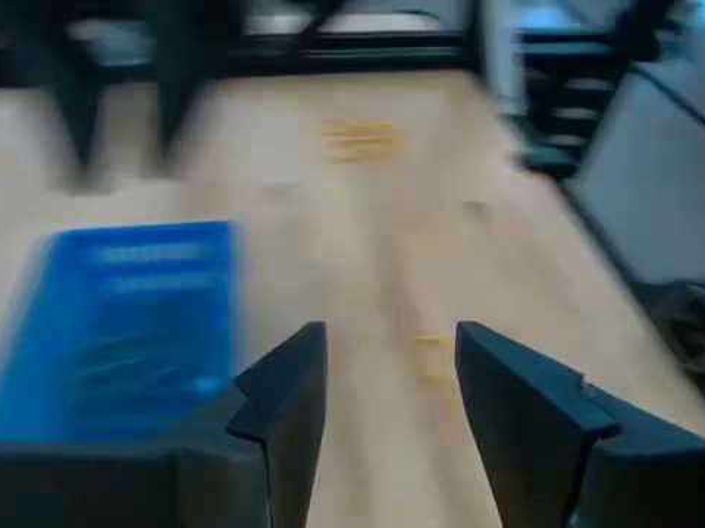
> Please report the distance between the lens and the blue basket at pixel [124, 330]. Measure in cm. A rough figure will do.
30 cm
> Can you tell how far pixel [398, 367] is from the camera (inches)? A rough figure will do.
12 in
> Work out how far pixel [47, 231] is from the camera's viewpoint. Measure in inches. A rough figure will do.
15 in
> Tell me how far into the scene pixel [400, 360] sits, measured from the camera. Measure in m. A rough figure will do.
0.31 m
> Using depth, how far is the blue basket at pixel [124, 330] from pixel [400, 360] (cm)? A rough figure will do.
18 cm
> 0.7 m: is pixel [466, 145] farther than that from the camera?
nope
